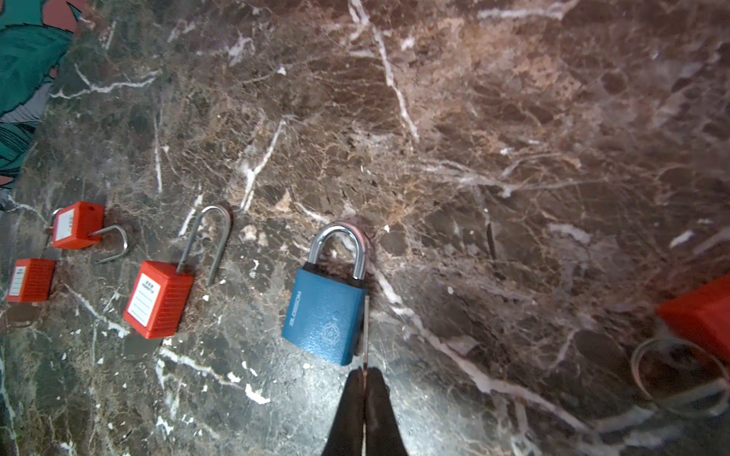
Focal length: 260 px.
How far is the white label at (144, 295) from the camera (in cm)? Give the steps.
Actual span ≈ 3.0 cm
Edge pixels: (136, 319), (151, 279)
Span in the image = √((151 - 136)² + (319 - 279)²) = 43 px
Distance = focal length × actual span / span in the image = 260 × 3.0 / 43 = 18.1 cm
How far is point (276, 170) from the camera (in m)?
0.189
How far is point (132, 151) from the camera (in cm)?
27.5
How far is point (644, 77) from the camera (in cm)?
11.3
